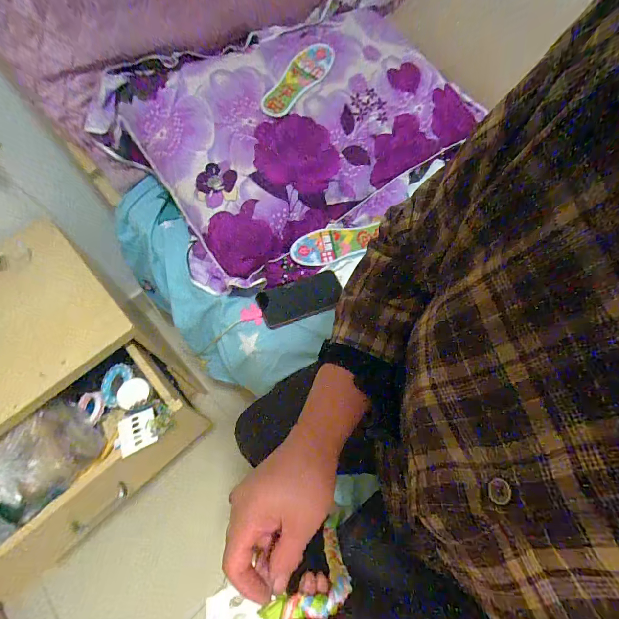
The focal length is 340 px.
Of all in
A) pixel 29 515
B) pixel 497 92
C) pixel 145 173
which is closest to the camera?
pixel 29 515

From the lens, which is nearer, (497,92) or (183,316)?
(183,316)

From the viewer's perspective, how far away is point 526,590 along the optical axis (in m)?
0.171

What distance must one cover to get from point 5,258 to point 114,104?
38.1 centimetres

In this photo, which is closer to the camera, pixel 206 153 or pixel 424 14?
pixel 206 153

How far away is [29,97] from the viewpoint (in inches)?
22.68

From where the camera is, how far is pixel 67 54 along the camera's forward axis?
0.580 metres

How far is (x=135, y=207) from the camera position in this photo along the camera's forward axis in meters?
0.756

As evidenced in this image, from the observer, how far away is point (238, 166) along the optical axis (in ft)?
2.057

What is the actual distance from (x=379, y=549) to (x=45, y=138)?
2.697ft

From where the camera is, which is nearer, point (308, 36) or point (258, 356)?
point (258, 356)

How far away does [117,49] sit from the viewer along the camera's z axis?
61.9cm

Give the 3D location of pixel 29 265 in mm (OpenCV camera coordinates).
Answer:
(-591, -92, 718)

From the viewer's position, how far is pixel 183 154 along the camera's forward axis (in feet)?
2.043

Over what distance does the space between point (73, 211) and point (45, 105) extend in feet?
0.649

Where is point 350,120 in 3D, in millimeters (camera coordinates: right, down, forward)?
(81, -384, 709)

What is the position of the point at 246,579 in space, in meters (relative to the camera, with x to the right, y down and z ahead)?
(-0.046, 0.195, 0.242)

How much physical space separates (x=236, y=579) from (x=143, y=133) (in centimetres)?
70.2

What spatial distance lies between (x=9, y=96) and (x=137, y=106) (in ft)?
0.629

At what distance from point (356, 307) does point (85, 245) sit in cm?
72.3

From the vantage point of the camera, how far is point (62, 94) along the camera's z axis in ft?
1.980

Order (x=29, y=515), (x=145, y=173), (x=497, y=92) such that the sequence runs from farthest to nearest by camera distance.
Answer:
(x=497, y=92) → (x=145, y=173) → (x=29, y=515)

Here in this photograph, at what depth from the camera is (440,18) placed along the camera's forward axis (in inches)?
29.31
